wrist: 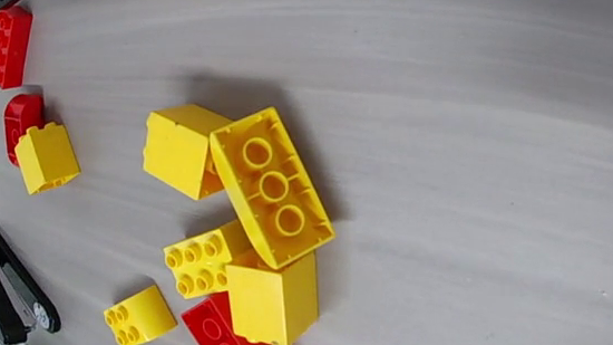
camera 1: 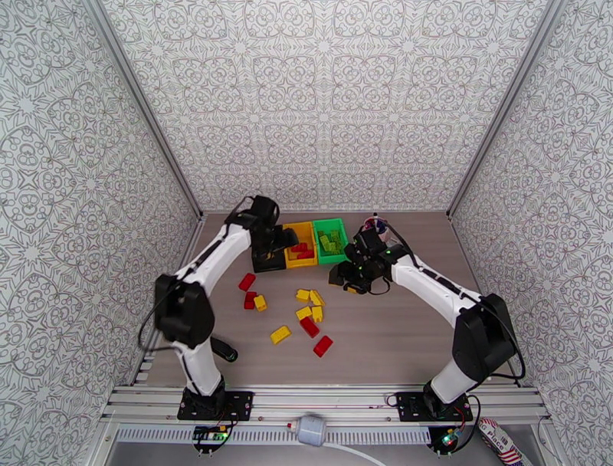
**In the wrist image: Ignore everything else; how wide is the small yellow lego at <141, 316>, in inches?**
1.3

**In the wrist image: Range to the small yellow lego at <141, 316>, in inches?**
11.8

